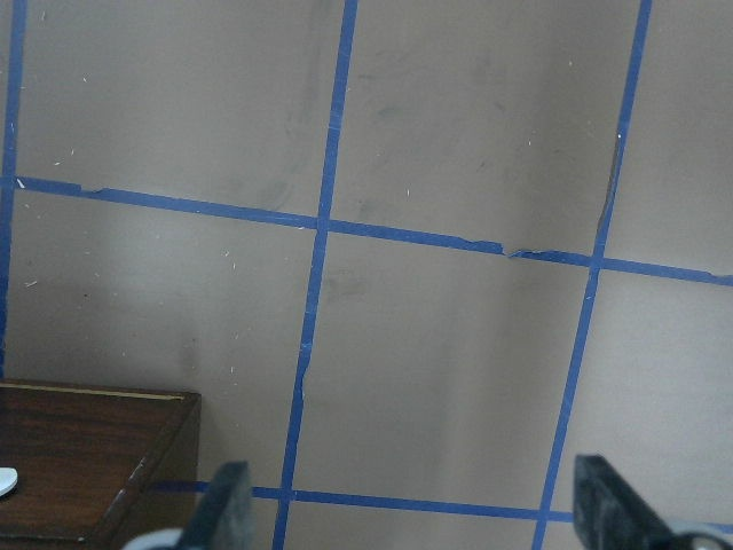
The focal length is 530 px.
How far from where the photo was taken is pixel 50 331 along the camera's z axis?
428 mm

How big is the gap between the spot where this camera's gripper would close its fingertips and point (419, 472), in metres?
0.34

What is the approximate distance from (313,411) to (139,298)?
0.564ft

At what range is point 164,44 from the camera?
1.321ft

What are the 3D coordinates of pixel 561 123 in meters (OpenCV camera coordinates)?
(0.160, -0.127, 0.438)

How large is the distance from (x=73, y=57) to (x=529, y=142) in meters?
0.36

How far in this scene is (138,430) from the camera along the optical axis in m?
0.37

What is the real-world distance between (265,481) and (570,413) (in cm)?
27.8

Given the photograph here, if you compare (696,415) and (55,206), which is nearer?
(55,206)

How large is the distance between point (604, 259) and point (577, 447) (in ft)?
0.57

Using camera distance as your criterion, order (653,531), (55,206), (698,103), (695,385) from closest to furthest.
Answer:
(653,531)
(55,206)
(698,103)
(695,385)

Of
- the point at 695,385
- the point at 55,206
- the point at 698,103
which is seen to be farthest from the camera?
the point at 695,385

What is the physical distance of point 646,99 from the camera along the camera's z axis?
441mm

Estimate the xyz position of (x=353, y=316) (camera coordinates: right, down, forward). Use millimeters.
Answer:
(-12, 33, 448)

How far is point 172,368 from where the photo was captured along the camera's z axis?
44.1 centimetres

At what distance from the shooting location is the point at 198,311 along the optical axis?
436 mm

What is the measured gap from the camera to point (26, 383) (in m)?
0.43

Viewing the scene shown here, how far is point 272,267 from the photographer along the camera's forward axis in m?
0.44

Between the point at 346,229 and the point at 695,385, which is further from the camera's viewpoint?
the point at 695,385

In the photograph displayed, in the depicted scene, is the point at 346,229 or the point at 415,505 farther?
the point at 415,505

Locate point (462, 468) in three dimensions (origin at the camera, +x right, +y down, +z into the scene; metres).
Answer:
(0.084, 0.172, 0.477)

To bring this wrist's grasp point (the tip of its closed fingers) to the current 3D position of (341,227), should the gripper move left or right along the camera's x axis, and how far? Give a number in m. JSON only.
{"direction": "left", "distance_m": 0.034}

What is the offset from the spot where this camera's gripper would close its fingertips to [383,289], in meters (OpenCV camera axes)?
(0.000, -0.047, 0.286)

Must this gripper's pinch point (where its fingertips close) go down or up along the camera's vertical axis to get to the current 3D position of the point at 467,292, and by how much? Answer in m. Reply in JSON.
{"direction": "up", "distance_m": 0.044}

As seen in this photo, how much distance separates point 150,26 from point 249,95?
8.7cm

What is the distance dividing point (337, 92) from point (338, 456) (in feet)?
1.00

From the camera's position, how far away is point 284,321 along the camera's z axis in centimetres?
44.3
